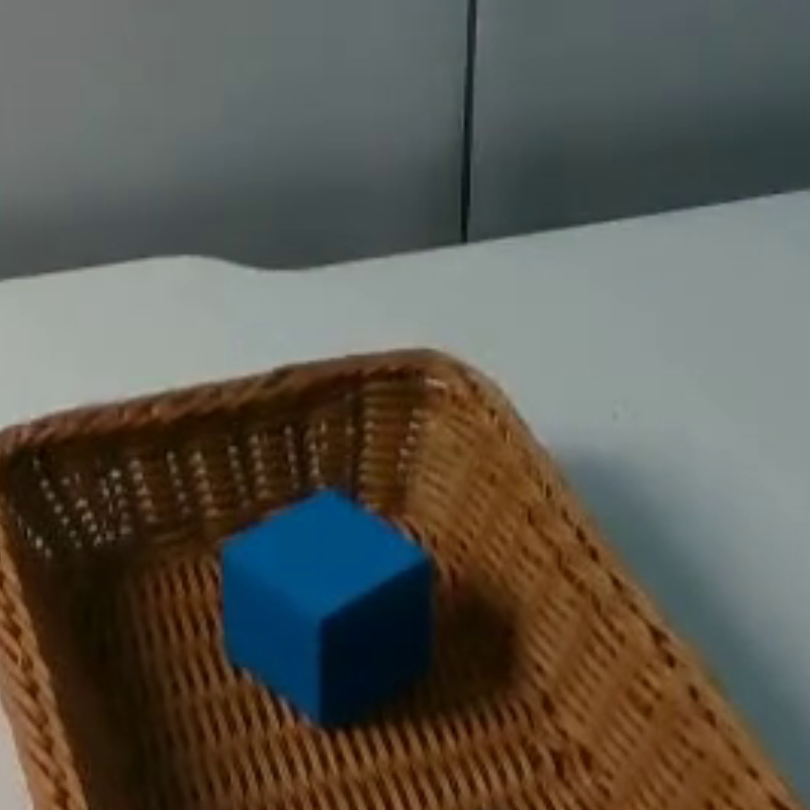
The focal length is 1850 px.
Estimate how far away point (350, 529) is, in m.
0.617
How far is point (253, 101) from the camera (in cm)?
88.1
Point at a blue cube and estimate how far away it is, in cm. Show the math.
Position in the image: (326, 587)
Endpoints: (327, 492), (327, 723)
Apparent size = 723 - 492 = 231 px
Physical size ≈ 7.7 cm
Depth = focal length * physical size / apparent size = 1850 * 7.7 / 231 = 61.7 cm
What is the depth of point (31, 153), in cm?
87.0
